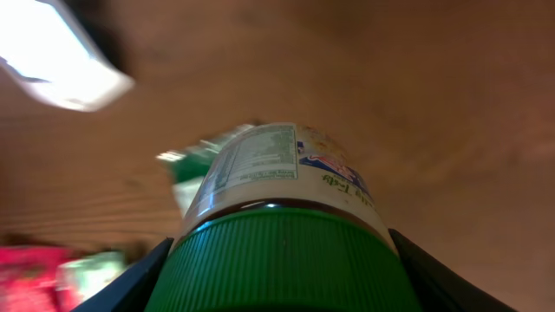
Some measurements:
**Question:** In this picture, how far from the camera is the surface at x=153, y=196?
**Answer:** Maybe 394 mm.

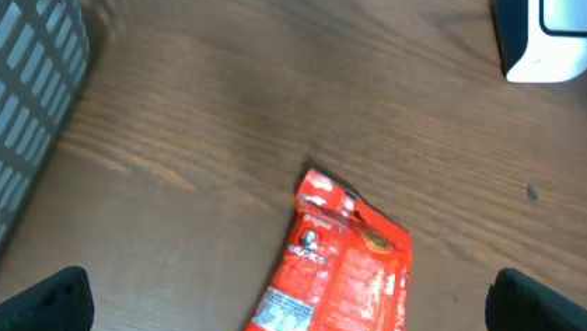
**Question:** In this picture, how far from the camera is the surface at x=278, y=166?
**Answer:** Maybe 432 mm.

